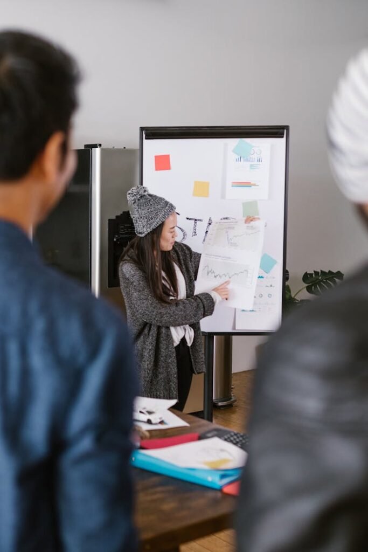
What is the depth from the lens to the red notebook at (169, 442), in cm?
181.4
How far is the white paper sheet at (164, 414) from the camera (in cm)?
205.1
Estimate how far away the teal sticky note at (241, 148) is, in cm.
374.4
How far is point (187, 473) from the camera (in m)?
1.621
